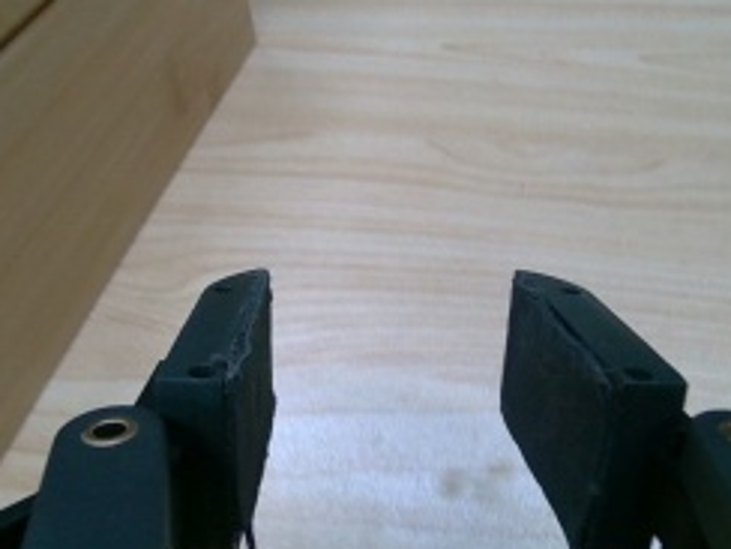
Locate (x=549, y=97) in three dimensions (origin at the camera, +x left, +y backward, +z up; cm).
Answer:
(-6.8, -24.5, 6.5)

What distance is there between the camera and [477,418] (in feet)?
0.532

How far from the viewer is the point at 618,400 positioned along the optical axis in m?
0.072

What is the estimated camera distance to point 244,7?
10.78 inches

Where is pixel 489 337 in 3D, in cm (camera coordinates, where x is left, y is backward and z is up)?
(-3.4, -17.8, -1.7)

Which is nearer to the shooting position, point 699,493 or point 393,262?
point 699,493

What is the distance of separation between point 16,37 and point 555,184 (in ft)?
0.524

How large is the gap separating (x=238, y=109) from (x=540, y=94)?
0.116 metres

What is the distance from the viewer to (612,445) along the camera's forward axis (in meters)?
0.073

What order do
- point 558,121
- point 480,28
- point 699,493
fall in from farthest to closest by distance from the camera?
point 480,28, point 558,121, point 699,493

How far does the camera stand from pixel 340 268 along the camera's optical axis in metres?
0.198

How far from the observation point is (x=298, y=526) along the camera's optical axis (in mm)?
147

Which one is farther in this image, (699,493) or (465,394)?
(465,394)

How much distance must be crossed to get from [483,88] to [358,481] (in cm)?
16.2

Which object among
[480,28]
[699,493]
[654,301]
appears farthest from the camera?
[480,28]

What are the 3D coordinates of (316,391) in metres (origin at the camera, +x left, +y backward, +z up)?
(0.013, -0.171, -0.031)

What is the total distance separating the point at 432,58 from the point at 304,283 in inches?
4.93

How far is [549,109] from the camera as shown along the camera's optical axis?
0.240 meters

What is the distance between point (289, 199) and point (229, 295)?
0.130m

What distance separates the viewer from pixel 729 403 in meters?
0.160

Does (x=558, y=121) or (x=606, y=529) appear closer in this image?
(x=606, y=529)

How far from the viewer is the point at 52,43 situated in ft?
0.548

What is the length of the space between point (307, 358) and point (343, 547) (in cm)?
5.3
